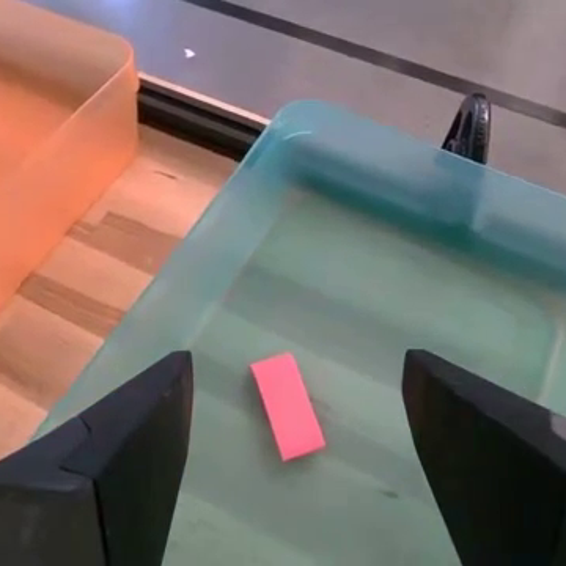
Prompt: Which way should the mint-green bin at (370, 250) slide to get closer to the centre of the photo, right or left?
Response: left

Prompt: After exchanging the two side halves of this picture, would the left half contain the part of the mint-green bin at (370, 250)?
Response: yes

